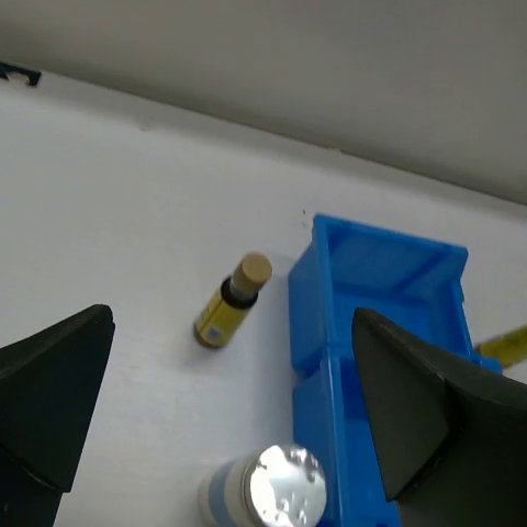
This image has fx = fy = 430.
- Give the straight-line distance between the silver-lidded jar at (273, 488) and the tool tip. Answer in inches. Number only.
= 7.5
